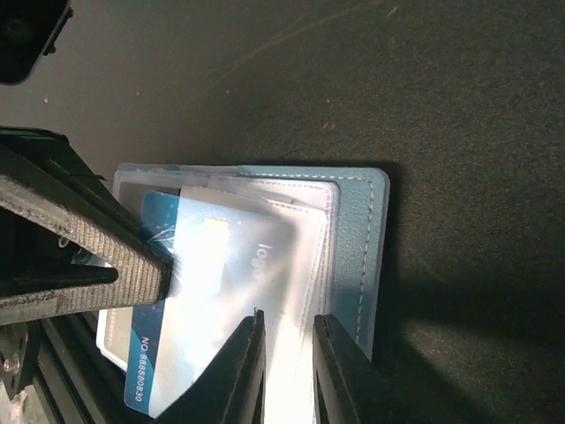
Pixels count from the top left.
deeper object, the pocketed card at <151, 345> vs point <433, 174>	pocketed card at <151, 345>
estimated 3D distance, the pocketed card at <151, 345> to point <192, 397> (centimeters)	7.9
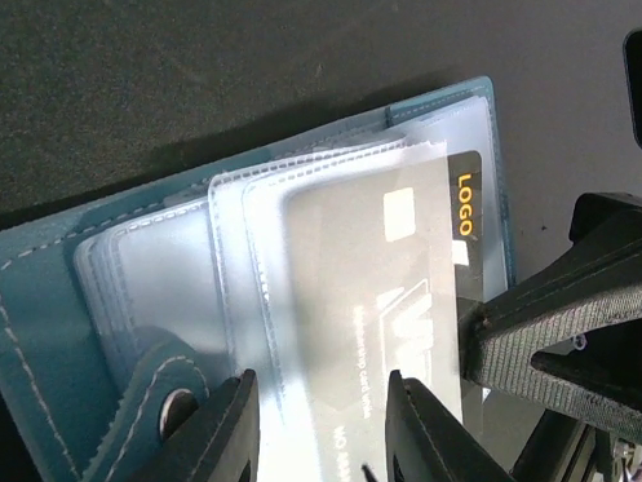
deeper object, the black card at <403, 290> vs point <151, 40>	black card at <403, 290>
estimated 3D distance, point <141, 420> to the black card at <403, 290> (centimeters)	6.7
